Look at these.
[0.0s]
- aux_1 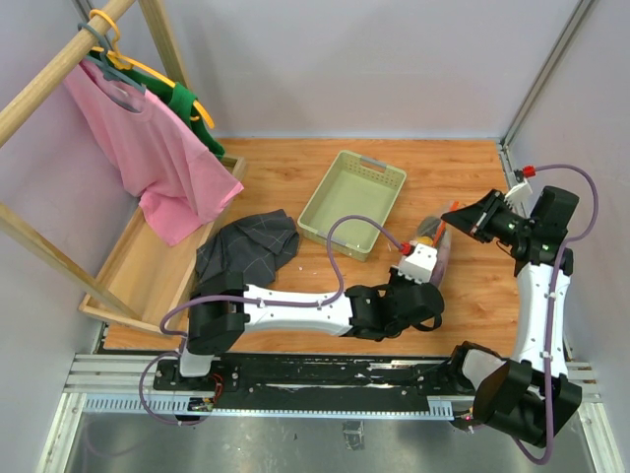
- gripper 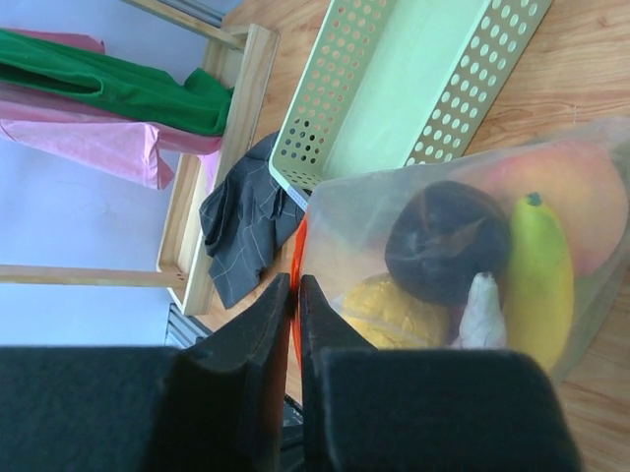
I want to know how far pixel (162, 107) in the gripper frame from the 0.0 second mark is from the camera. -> about 613 mm
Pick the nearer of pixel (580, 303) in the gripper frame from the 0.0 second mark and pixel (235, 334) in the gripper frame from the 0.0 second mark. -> pixel (235, 334) in the gripper frame from the 0.0 second mark
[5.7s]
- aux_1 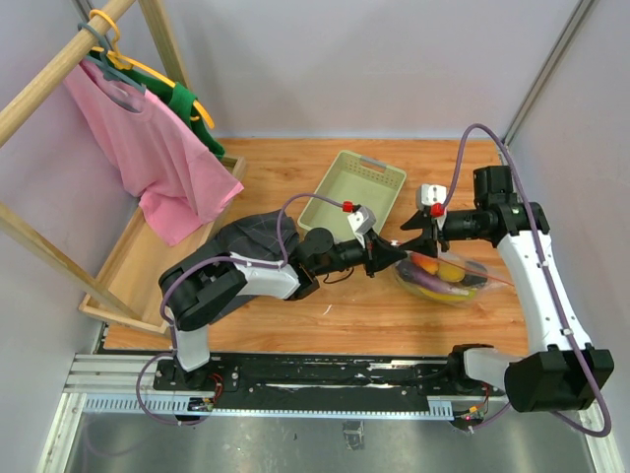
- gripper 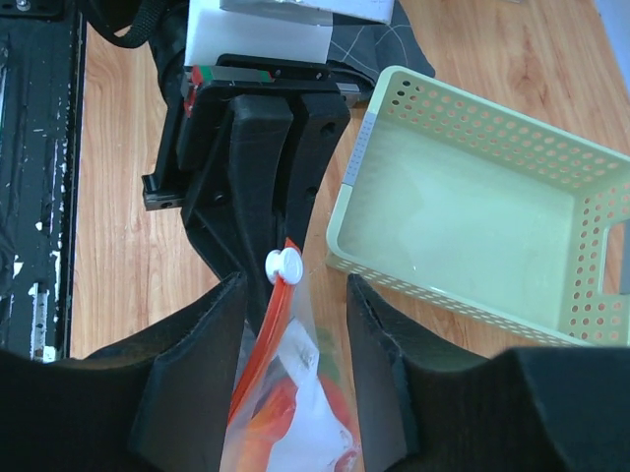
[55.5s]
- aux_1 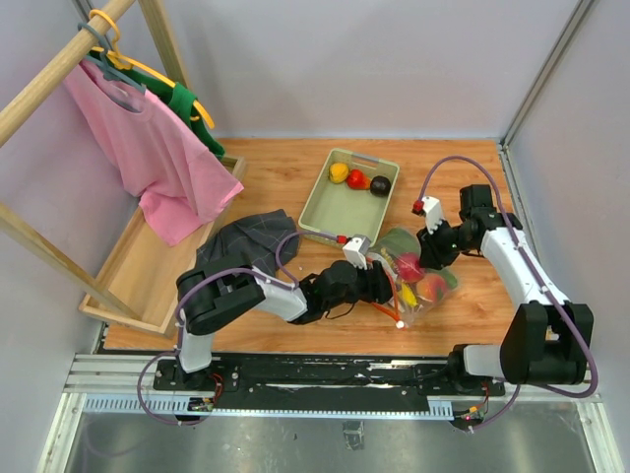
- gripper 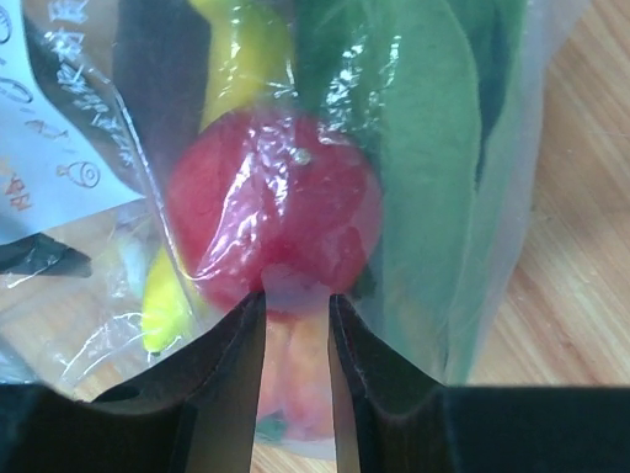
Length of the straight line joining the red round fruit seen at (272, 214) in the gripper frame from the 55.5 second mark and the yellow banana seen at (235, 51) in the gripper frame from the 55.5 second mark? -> about 53 mm
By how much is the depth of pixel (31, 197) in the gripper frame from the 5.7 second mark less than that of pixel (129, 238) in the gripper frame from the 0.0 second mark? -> 521 mm
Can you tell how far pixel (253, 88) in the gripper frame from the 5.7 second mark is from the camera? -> about 136 mm
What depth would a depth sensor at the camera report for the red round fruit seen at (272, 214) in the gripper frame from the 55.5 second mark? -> about 141 mm
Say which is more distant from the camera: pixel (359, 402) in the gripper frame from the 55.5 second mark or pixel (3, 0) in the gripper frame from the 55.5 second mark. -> pixel (3, 0) in the gripper frame from the 55.5 second mark
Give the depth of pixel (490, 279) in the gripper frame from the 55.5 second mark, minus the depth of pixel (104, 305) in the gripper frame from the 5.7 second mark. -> -137 mm
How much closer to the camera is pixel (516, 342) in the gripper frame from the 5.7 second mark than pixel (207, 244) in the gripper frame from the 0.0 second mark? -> 292 mm
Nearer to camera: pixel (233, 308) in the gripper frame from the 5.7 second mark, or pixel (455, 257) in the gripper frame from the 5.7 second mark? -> pixel (233, 308) in the gripper frame from the 5.7 second mark
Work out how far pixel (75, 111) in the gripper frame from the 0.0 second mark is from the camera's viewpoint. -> about 539 mm
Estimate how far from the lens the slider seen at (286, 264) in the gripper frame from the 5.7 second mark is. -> about 166 mm
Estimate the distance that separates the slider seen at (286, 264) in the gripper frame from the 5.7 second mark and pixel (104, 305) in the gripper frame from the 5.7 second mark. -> about 274 mm
